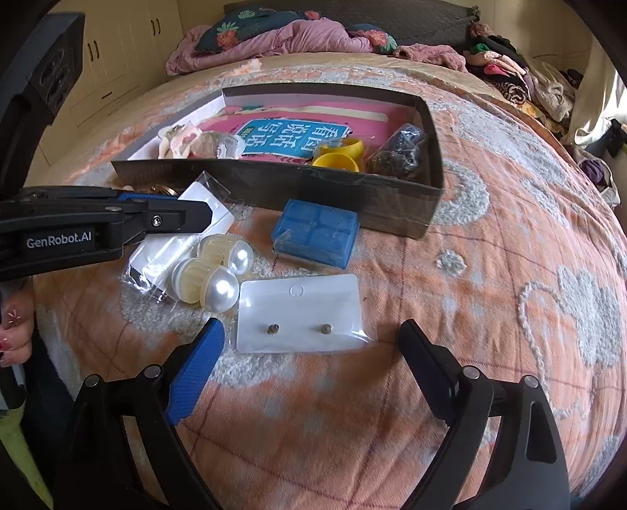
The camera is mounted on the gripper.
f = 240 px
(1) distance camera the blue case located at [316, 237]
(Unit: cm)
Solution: 12.5 cm
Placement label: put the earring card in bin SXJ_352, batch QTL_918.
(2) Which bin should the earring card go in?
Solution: The earring card should go in bin SXJ_352.
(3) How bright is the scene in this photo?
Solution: Fairly bright and evenly lit
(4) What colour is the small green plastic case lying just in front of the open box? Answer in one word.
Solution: Blue
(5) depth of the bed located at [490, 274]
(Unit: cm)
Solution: 11.8 cm
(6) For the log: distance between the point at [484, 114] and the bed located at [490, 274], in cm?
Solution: 45.5 cm
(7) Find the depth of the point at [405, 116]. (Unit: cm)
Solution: 25.4 cm
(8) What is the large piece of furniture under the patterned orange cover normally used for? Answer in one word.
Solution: Sleeping
